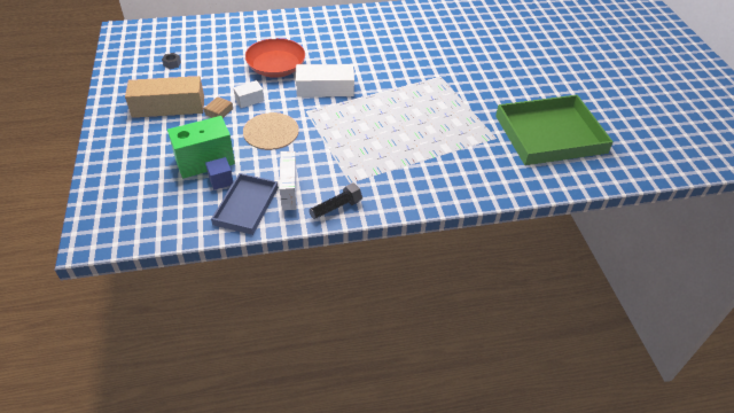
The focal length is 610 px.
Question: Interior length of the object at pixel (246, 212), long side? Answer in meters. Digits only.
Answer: 0.103

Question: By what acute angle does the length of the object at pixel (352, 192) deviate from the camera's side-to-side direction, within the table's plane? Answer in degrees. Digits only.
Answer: 36

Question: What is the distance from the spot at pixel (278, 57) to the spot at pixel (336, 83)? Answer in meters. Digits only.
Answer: 0.175

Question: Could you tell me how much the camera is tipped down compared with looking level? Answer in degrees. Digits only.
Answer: 47

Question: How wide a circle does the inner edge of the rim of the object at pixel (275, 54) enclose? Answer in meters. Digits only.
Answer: 0.120

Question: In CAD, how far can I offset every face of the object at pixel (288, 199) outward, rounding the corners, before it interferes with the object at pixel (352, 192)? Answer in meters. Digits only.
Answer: 0.026

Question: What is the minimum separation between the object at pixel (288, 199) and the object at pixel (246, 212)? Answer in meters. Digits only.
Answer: 0.006

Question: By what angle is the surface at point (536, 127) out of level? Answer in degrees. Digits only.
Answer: 0

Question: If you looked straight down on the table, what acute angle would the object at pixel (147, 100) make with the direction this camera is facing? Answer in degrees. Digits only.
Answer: 80

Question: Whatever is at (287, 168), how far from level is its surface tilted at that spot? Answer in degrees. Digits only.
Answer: 0

